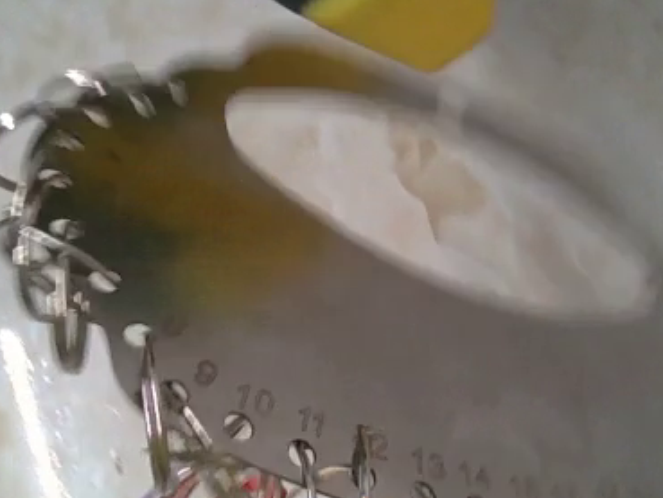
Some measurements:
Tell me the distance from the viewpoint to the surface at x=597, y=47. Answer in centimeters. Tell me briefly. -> Measured from the camera, the surface at x=597, y=47 is 29.4 centimeters away.
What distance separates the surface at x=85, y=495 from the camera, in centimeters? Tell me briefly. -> The camera is separated from the surface at x=85, y=495 by 24.9 centimeters.
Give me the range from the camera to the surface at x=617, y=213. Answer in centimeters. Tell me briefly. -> In this image, the depth of the surface at x=617, y=213 is roughly 26.7 centimeters.
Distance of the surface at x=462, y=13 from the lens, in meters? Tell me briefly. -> From the lens, the surface at x=462, y=13 is about 0.122 meters away.
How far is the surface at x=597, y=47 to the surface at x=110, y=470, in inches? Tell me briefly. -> The 3D distance between the surface at x=597, y=47 and the surface at x=110, y=470 comes to 10.0 inches.
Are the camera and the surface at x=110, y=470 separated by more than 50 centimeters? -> Nope
